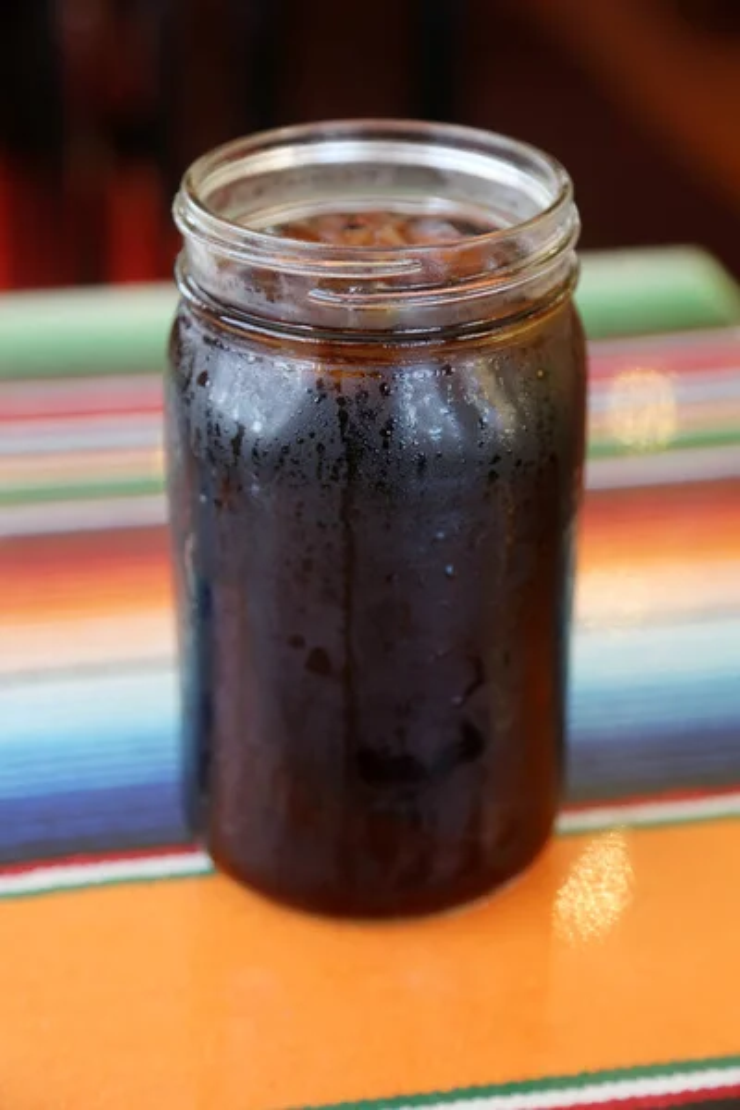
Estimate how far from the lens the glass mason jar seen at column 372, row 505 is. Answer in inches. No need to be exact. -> 19 in.
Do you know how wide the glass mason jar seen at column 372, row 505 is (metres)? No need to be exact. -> 0.09 m.
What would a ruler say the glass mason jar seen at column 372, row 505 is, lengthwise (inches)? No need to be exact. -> 7 in.
